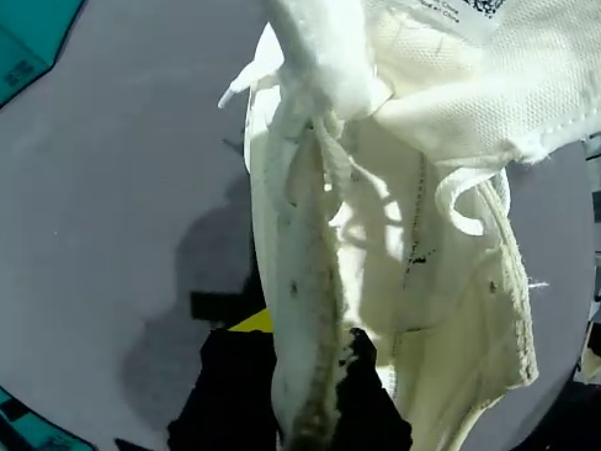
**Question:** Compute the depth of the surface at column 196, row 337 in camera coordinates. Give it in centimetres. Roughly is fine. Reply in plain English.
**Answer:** The distance between the lens and the surface at column 196, row 337 is 14 cm.

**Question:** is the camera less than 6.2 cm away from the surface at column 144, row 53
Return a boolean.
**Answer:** False

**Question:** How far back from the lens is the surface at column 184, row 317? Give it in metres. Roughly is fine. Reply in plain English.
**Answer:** The surface at column 184, row 317 has a depth from the camera of 0.14 m.

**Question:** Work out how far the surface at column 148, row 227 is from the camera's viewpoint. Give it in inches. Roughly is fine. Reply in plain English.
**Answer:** From the lens, the surface at column 148, row 227 is about 6 in away.

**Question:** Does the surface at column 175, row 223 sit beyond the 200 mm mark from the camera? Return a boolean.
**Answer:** False

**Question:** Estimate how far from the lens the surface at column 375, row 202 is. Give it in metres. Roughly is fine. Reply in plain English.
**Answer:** The distance between the lens and the surface at column 375, row 202 is 0.14 m.

